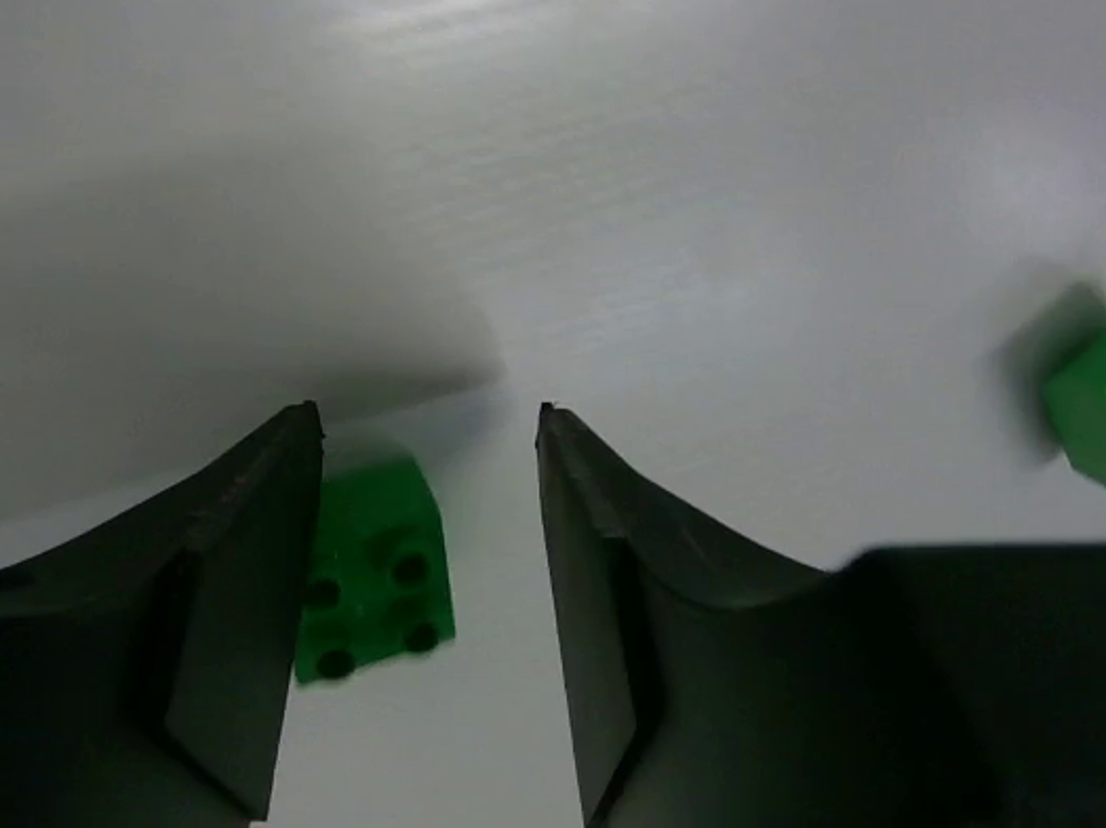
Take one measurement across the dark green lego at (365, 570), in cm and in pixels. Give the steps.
Physical size ≈ 3.4 cm
Edges: (352, 472), (377, 660)
Apparent size = √((377 − 352)² + (660 − 472)²) = 190 px
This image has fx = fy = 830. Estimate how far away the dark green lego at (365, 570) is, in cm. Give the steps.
Depth = focal length × physical size ÷ apparent size = 830 × 3.4 ÷ 190 = 14.9 cm
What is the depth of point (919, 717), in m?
0.033
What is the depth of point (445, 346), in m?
0.157
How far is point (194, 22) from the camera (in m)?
0.125
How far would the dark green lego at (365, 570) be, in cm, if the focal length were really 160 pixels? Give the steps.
Depth = focal length × physical size ÷ apparent size = 160 × 3.4 ÷ 190 = 2.9 cm
